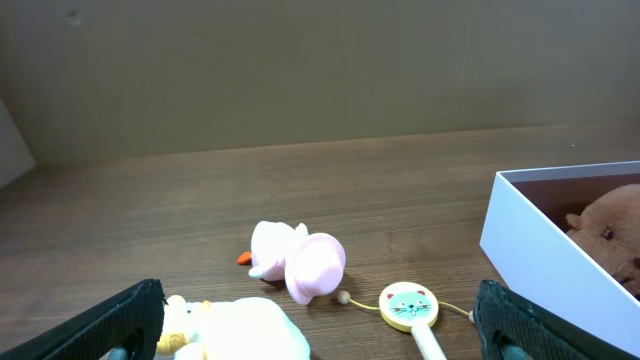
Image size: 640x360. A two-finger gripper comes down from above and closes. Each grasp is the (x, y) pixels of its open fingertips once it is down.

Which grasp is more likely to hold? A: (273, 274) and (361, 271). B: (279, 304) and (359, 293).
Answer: A

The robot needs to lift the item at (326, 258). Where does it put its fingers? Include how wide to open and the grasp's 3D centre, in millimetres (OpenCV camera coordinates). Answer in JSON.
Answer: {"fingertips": [[271, 276], [361, 265]], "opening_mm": 82, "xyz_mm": [-4, 81, 294]}

